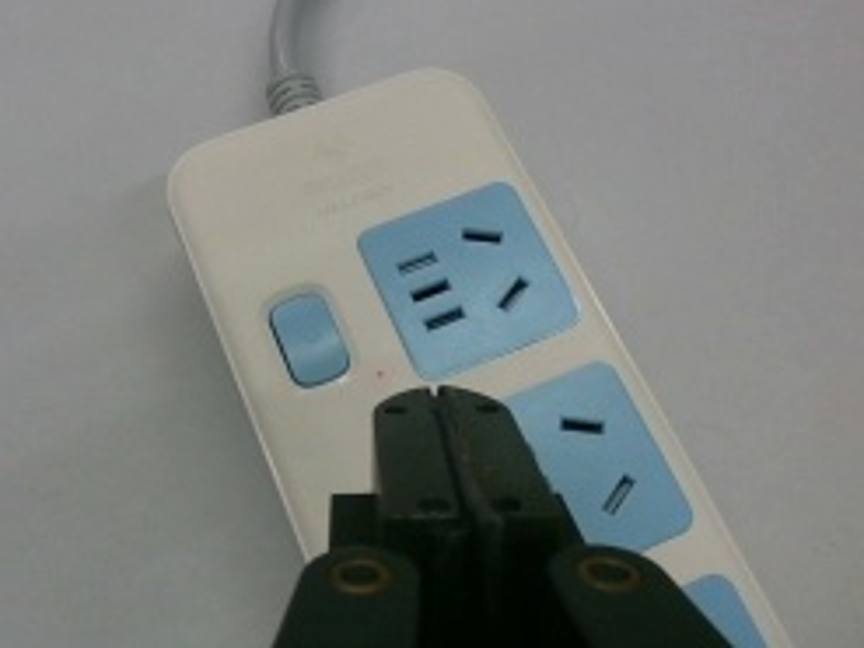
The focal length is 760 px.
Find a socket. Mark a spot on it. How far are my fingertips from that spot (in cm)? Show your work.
Where the fingertips would meet: pixel (439, 450), depth ≈ 11.4 cm
Socket: pixel (470, 281), depth ≈ 14.8 cm
Ahead = object depth - fingertip depth = 14.8 - 11.4 = 3.4 cm
Right of the fingertips ≈ 0.9 cm
Down from the fingertips ≈ -3.0 cm
Distance = √(ahead² + right² + down²) = √(3.4² + 0.9² + (-3.0)²) = 4.6 cm
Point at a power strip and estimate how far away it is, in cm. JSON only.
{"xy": [452, 331], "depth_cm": 14.5}
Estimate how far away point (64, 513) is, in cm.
16.3
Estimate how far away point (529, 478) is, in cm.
8.4
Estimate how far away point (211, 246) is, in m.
0.151
